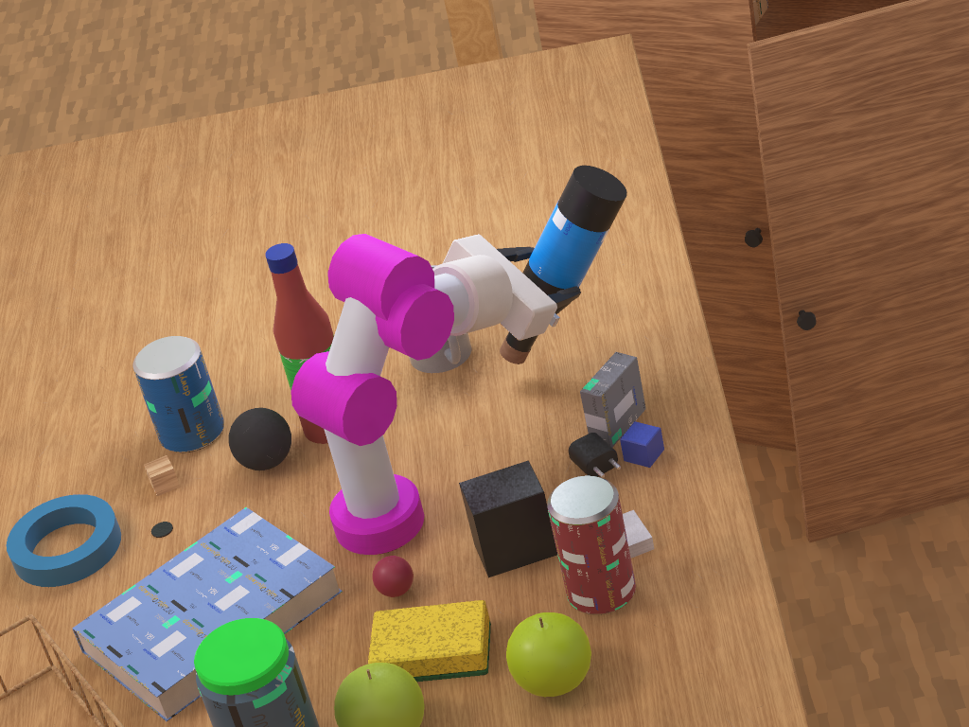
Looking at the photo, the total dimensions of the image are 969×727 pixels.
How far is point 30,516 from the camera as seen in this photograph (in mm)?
2168

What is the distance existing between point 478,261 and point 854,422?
1.210m

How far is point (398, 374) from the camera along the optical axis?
2.289 meters

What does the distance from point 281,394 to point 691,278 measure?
0.479 m

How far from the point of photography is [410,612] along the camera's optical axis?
6.342 feet

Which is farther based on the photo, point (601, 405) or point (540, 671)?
point (601, 405)

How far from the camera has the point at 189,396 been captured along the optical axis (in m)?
2.202

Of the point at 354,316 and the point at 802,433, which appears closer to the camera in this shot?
the point at 354,316

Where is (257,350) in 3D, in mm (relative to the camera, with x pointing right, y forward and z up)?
(-261, 2375, 15)

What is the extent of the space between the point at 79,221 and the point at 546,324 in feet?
2.828

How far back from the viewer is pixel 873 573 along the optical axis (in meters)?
3.141

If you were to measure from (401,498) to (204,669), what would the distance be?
37.0 cm

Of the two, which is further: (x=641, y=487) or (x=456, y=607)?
(x=641, y=487)

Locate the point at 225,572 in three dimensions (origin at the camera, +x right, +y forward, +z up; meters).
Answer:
(-0.254, 2.024, -0.205)

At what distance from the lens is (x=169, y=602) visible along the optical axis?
200.3 centimetres

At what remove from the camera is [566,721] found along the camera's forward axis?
1.830m

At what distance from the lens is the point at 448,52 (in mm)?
4722
